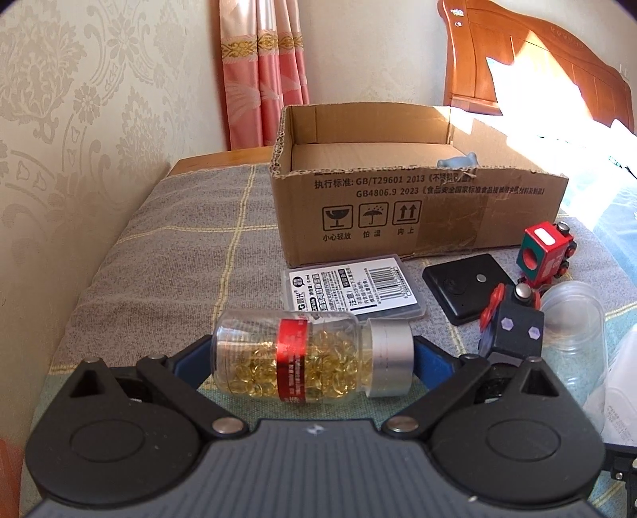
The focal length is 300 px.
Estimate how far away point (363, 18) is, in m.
0.974
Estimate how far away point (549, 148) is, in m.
0.806
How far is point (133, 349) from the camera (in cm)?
17.0
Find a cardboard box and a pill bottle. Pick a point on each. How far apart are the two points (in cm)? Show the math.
Cardboard box: at (350, 191), depth ≈ 18.0 cm
Pill bottle: at (295, 357), depth ≈ 11.6 cm
Difference in the image plane ≈ 8.9 cm
Depth difference = 18.0 - 11.6 = 6.4 cm
Distance = sqrt(difference in the image plane^2 + depth difference^2) = sqrt(8.9^2 + 6.4^2) = 11.0 cm
